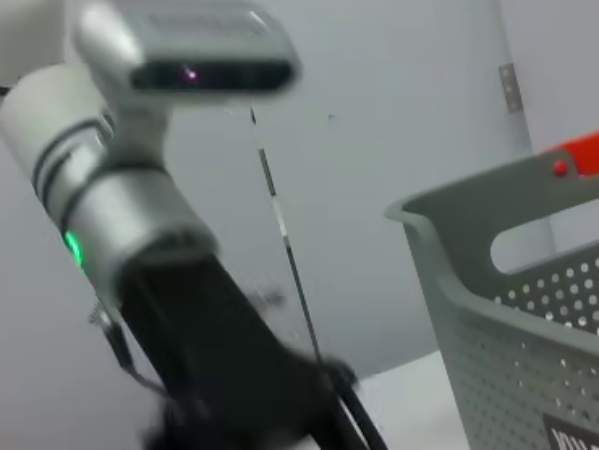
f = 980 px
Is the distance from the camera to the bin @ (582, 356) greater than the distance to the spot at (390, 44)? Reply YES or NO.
NO.
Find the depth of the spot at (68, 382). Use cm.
Somewhere near 94.9 cm.
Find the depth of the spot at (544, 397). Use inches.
The spot at (544, 397) sits about 17.4 in away.
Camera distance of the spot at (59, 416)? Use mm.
I'd estimate 953 mm.
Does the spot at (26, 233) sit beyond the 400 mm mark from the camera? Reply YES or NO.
YES.
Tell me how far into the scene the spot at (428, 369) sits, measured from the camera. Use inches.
It's about 34.7 in away.
